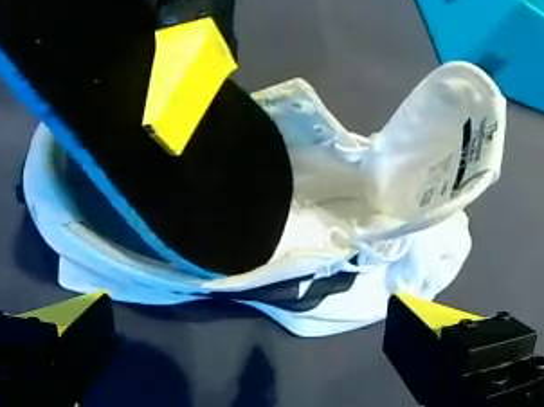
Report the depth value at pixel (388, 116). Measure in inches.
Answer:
13.5 inches
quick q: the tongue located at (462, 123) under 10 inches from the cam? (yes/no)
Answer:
yes
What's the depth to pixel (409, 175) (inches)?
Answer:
6.9 inches
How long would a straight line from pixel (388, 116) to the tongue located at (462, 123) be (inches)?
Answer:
8.1 inches
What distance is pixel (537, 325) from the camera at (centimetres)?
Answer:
31.8 centimetres
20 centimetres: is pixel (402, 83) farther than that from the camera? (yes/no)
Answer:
yes
